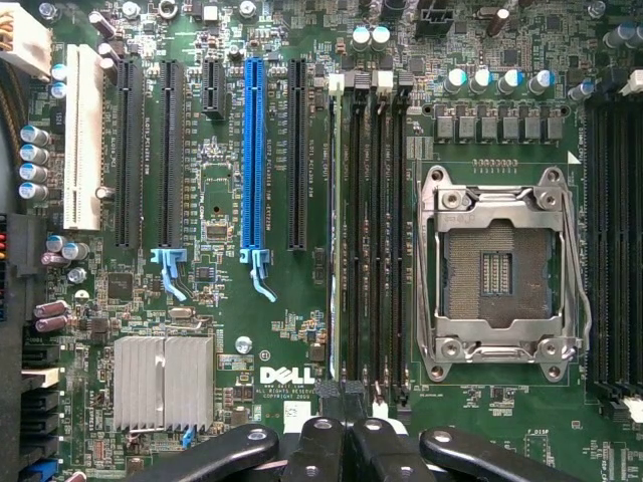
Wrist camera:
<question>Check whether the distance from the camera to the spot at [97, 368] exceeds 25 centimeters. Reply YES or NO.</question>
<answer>NO</answer>
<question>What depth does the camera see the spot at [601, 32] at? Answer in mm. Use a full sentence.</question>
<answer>In camera coordinates, the spot at [601, 32] has a depth of 194 millimeters.</answer>
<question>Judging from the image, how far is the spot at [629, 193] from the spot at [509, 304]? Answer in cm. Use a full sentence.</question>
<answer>The distance from the spot at [629, 193] to the spot at [509, 304] is 8.1 centimeters.</answer>
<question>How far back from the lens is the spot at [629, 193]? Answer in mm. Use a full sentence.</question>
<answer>The z-distance from the camera to the spot at [629, 193] is 191 millimeters.</answer>
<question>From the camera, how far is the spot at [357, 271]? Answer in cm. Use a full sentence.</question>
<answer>The spot at [357, 271] lies at roughly 19.1 centimeters from the camera.</answer>
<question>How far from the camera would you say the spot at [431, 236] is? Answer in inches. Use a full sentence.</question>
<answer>The spot at [431, 236] sits 7.5 inches from the camera.</answer>
